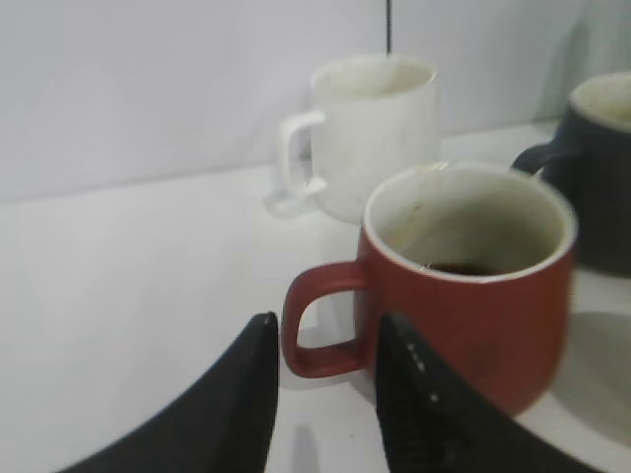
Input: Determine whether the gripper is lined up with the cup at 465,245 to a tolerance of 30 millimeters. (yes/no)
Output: no
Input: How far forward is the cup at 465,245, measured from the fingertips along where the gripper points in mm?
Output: 104 millimeters
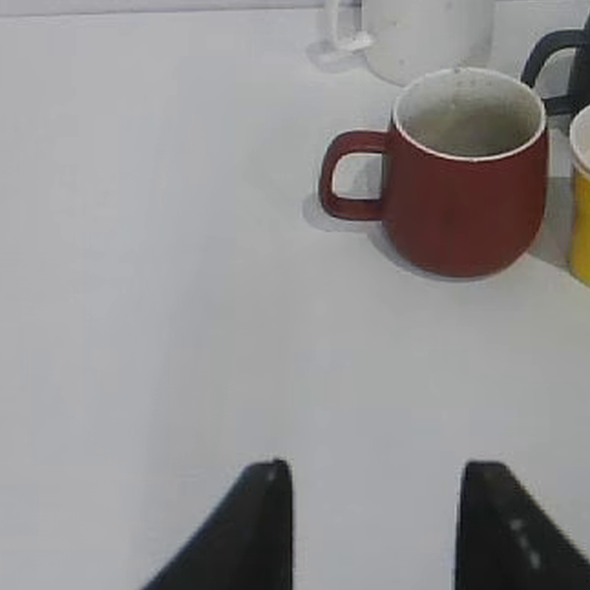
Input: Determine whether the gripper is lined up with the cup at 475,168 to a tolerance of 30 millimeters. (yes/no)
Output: no
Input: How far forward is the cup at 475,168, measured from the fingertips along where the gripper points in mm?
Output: 319 millimeters
